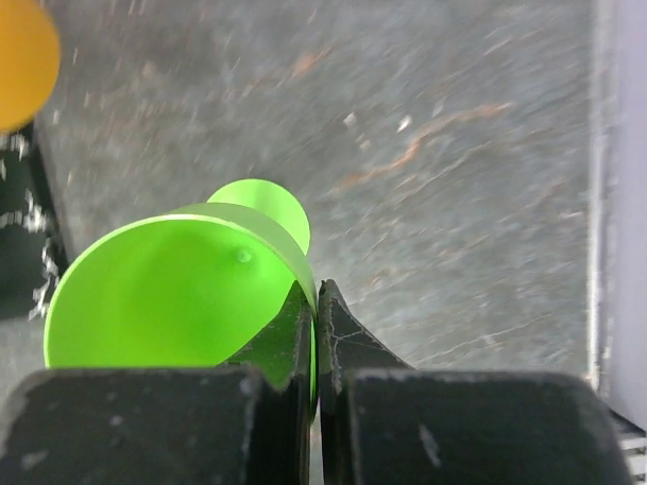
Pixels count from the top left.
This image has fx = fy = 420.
The surface at (568, 173) or the surface at (55, 359), farther from camera? the surface at (568, 173)
What is the depth value of the surface at (98, 207)? 12.5 in
Where along the depth axis is the surface at (418, 220), counting from the camera? 14.3 in
Can you tell how far the surface at (266, 296) is from the camera? 7.2 in
camera to the surface at (386, 232) distance pls 14.1 in
